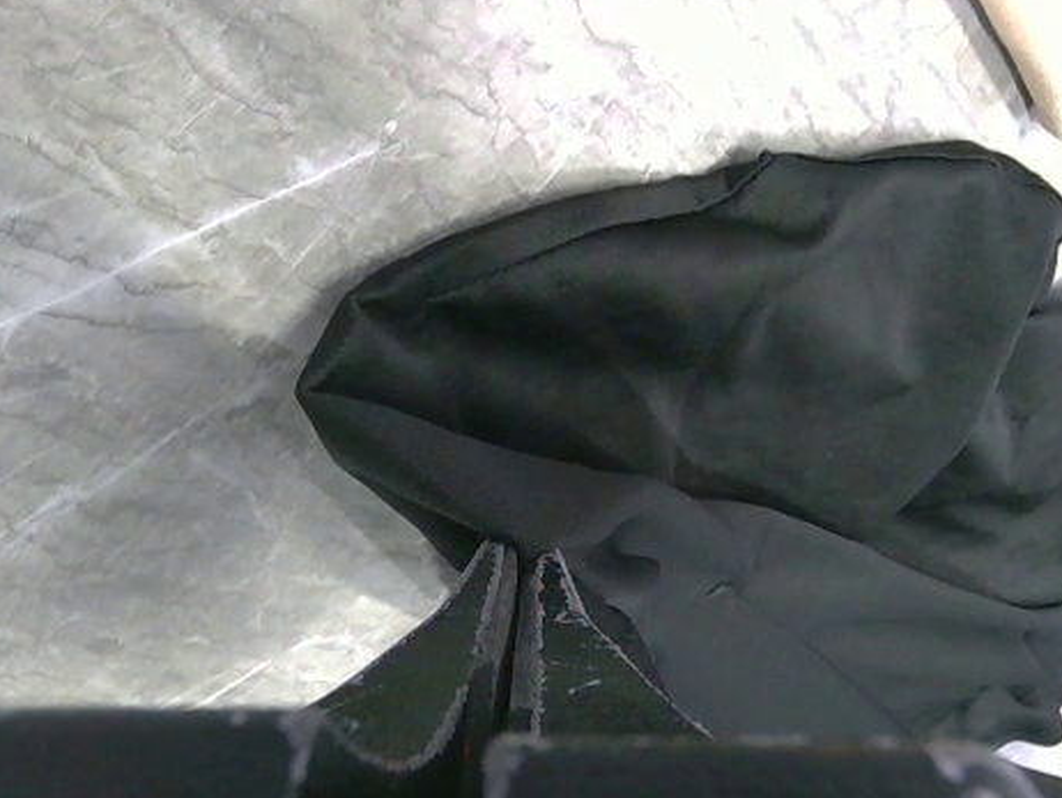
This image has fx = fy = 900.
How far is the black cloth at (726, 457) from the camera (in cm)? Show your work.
Actual size ≈ 16.9 cm
Opposite edges: (649, 649), (847, 161)
Apparent size = sqrt((847 - 649)^2 + (649 - 161)^2) = 527 px
Distance from the camera = focal length * actual size / apparent size = 900 * 16.9 / 527 = 28.9 cm
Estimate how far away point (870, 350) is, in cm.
28.0
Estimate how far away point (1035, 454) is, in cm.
35.7
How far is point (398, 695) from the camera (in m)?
0.084
